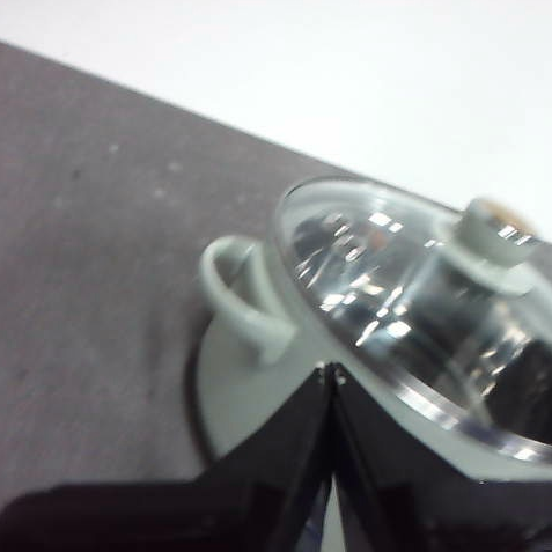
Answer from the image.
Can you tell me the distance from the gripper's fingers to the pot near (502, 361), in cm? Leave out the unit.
29.3
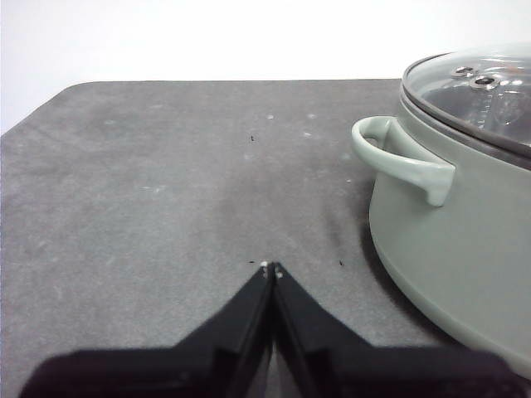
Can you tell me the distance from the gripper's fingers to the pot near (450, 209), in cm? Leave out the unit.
11.8
